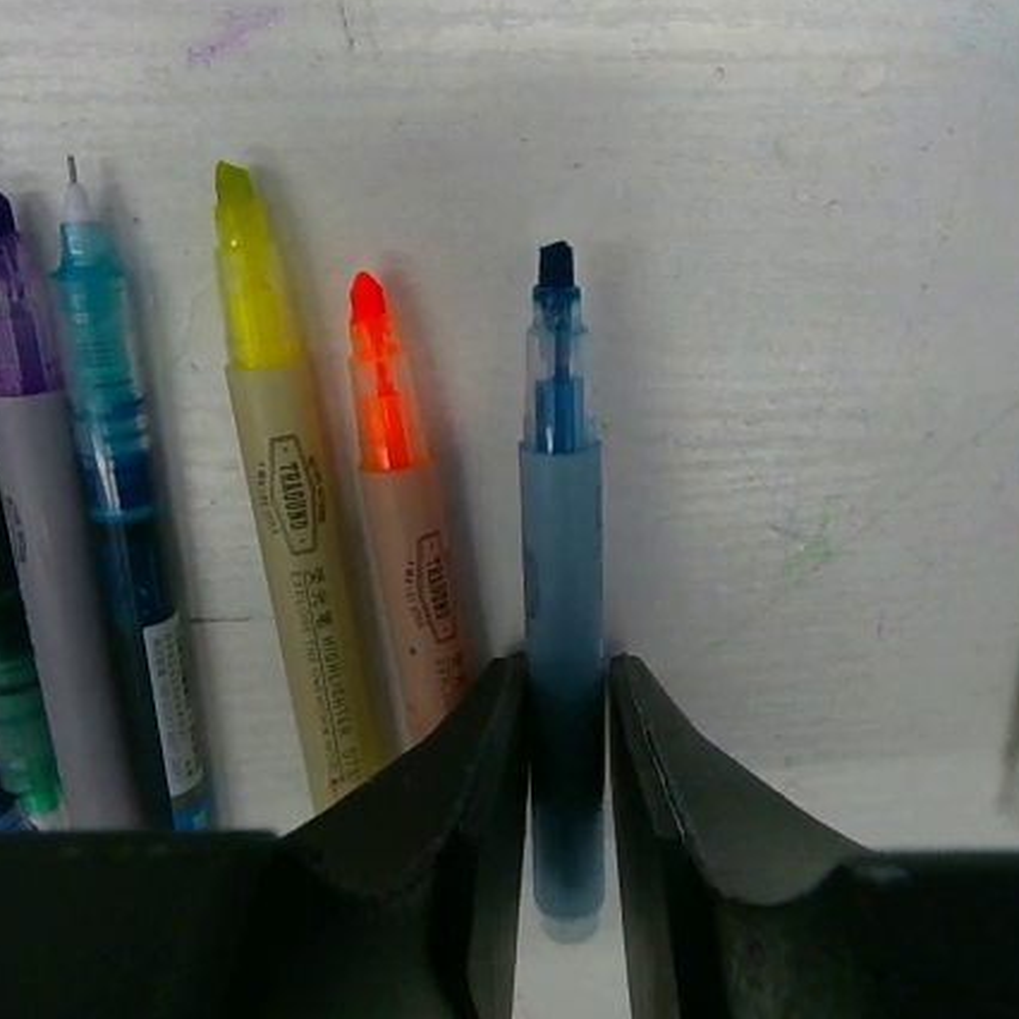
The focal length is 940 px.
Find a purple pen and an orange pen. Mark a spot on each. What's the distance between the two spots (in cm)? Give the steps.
Purple pen: pixel (32, 448), depth ≈ 12.5 cm
Orange pen: pixel (403, 498), depth ≈ 13.0 cm
Difference in the image plane ≈ 4.9 cm
Depth difference = 13.0 - 12.5 = 0.5 cm
Straight-line distance = sqrt(difference in the image plane^2 + depth difference^2) = sqrt(4.9^2 + 0.5^2) = 4.9 cm
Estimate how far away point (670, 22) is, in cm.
11.9
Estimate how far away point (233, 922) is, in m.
0.033
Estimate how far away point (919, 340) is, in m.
0.136
